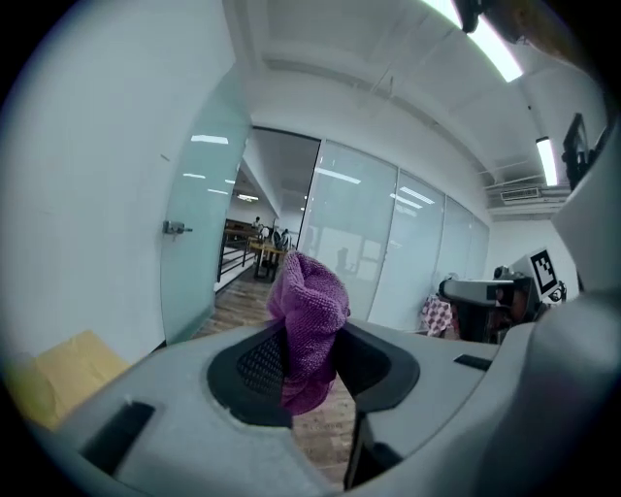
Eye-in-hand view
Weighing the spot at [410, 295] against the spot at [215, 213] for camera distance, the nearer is the spot at [215, 213].
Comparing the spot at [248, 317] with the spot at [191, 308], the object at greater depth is the spot at [248, 317].
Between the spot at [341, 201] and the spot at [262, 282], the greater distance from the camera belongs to the spot at [262, 282].
